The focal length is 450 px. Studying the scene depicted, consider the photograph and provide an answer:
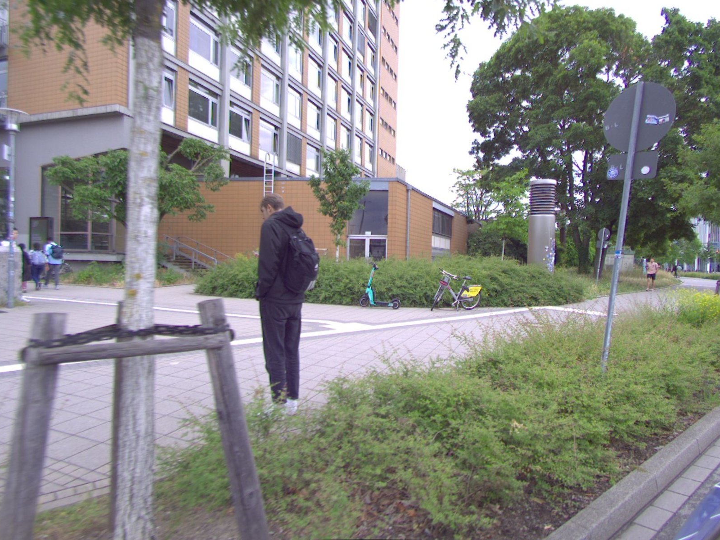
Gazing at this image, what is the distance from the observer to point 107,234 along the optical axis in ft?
73.7

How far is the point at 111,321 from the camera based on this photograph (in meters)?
8.58

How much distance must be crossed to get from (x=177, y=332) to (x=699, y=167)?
36.0ft

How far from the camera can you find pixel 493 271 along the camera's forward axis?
13.9 metres

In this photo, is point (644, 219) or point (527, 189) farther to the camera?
point (644, 219)

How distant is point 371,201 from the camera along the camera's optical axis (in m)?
25.8

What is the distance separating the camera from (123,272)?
62.2 ft

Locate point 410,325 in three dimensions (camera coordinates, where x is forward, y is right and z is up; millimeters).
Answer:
(9149, 1037, -1091)

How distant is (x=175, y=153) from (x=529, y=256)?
16.1 meters

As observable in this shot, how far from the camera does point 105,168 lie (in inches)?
731

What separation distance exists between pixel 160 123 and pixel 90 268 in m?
18.9

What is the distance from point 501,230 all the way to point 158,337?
16278 millimetres

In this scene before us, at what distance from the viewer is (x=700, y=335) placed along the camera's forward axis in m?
5.89

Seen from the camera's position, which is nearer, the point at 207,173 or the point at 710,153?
the point at 710,153

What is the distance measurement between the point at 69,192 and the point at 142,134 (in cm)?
2023

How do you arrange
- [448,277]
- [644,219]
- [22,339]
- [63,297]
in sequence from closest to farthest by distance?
[22,339] → [448,277] → [63,297] → [644,219]

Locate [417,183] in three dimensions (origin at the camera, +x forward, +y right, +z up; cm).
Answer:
(2600, 342, 485)

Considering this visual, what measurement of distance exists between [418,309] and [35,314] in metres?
8.63

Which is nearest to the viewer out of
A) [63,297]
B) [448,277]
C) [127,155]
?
[448,277]

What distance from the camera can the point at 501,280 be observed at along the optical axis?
13.7 m

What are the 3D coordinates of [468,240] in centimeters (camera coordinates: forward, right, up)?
(3632, 893, 228)

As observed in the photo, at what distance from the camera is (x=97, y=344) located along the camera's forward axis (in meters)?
6.45

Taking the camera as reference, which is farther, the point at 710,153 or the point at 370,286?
the point at 370,286
